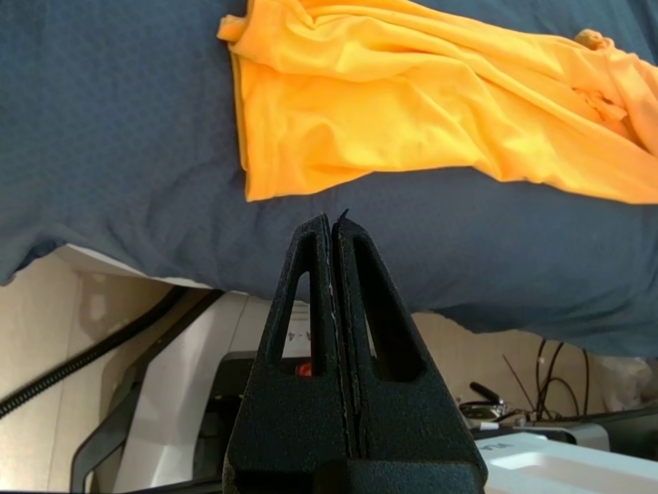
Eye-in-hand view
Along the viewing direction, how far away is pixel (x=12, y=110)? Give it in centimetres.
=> 26.0
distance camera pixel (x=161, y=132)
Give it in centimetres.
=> 29.6
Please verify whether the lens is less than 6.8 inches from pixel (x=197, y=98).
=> no
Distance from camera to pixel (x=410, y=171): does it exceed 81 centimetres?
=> no
